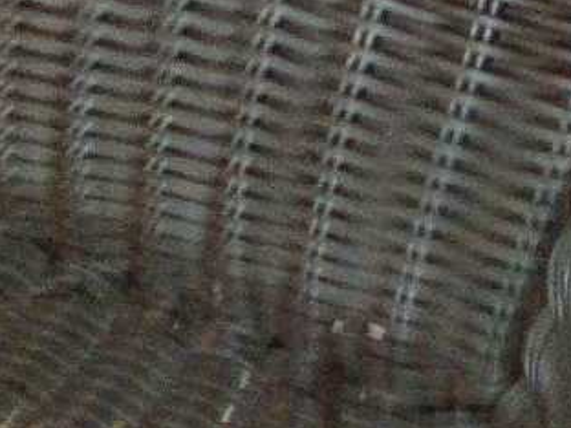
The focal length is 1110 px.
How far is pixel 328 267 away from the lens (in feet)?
1.221

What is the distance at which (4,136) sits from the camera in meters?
0.399

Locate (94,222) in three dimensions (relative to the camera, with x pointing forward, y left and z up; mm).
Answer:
(395, 67, -3)

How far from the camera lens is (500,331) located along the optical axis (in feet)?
1.166

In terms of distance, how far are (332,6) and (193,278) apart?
0.106m

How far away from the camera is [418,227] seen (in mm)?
360

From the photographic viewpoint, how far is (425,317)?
363mm

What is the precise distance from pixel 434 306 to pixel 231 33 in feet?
0.368

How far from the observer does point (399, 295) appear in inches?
14.37

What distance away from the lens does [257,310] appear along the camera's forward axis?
38.2cm

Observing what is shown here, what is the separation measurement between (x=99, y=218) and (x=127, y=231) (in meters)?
0.011

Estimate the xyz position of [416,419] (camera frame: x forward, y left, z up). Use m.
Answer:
(0.369, -0.044, -0.069)

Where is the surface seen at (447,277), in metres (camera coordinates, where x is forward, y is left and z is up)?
(0.358, -0.052, -0.020)

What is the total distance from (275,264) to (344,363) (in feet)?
0.134

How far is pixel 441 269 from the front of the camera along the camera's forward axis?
0.359 meters

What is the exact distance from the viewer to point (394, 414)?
37.2 cm
